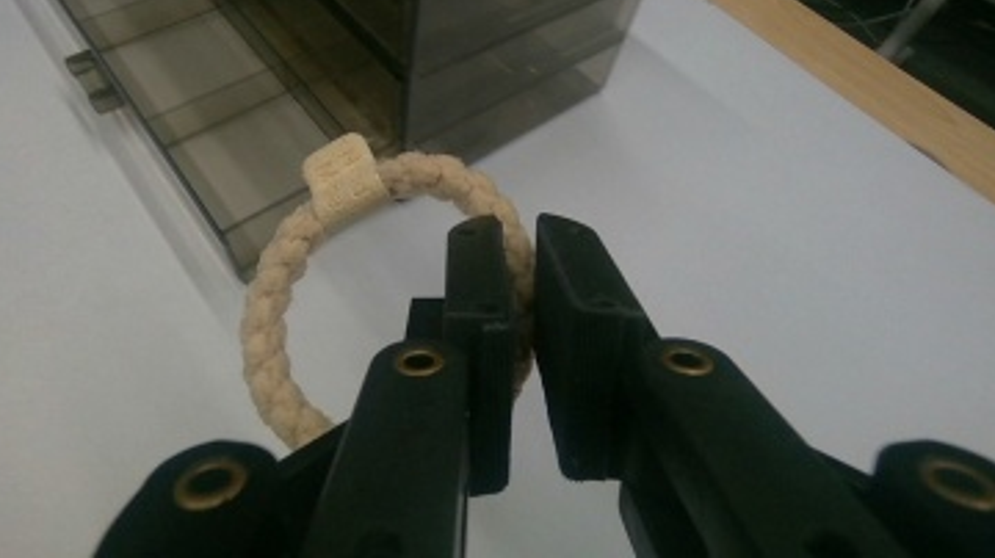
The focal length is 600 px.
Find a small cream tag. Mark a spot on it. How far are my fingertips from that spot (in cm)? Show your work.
Where the fingertips would meet: at (500, 261), depth ~ 11.2 cm
Small cream tag: at (344, 183), depth ~ 9.2 cm
Forward = object depth - fingertip depth = 9.2 - 11.2 = -2.0 cm
Right of the fingertips ~ -2.5 cm
Down from the fingertips ~ -1.3 cm
Distance = sqrt(forward**2 + right**2 + down**2) = sqrt((-2.0)**2 + (-2.5)**2 + (-1.3)**2) = 3.5 cm
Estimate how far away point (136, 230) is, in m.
0.234
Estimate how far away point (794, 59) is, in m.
0.385
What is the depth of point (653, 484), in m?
0.065
